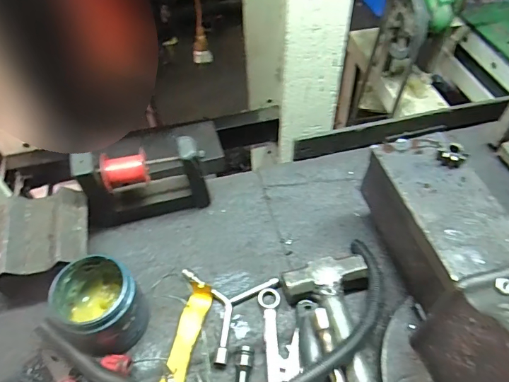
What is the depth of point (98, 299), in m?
0.444
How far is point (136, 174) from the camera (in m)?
0.551
